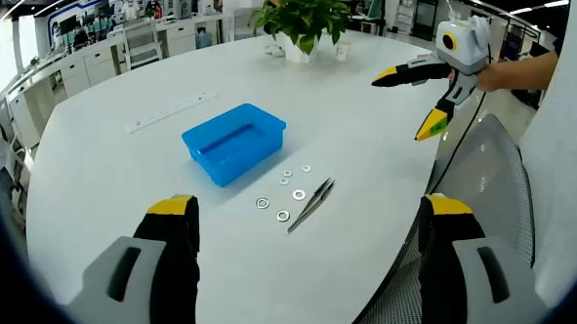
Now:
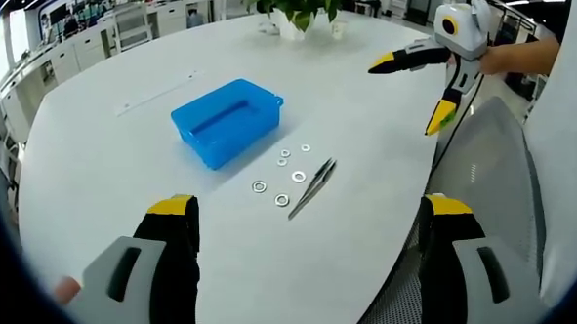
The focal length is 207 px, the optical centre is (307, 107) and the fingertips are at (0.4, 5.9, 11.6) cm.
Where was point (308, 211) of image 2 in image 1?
[307, 226]
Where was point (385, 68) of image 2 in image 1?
[387, 82]
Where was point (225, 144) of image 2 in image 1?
[231, 164]
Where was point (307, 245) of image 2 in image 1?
[304, 257]
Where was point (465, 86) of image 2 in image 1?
[459, 97]
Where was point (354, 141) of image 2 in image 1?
[353, 162]
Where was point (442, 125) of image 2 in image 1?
[432, 132]
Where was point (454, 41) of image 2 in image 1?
[453, 56]
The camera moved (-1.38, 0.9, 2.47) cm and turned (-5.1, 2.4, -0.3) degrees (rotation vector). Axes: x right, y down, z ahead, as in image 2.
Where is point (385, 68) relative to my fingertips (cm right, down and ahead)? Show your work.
Match in image 1: (387, 82)
Lens distortion: small
Corrected for the turn = (387, 82) rotated by (5.1, -2.4, 0.3) degrees = (378, 64)
Parallax in x = 378 - 385 = -7 px, too small to triangulate
Estimated depth ≈ 30.2 cm
Right of the camera ≈ 12.0 cm
Down from the camera ≈ -6.0 cm
From the fingertips = (right, down, depth) - fingertips = (12.0, -6.0, 30.2) - (0.4, 5.9, 11.6) = (11.6, -11.9, 18.6) cm
Between the fingers? no
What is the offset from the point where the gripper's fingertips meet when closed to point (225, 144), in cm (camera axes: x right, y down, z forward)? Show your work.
Match in image 1: (231, 164)
Lens distortion: small
Corrected for the turn = (231, 164) rotated by (5.1, -2.4, 0.3) degrees = (222, 145)
Parallax in x = 222 - 225 = -3 px, too small to triangulate
Estimated depth ≈ 27.4 cm
Right of the camera ≈ -11.8 cm
Down from the camera ≈ 5.4 cm
From the fingertips = (right, down, depth) - fingertips = (-11.8, 5.4, 27.4) - (0.4, 5.9, 11.6) = (-12.2, -0.5, 15.8) cm
Between the fingers? no
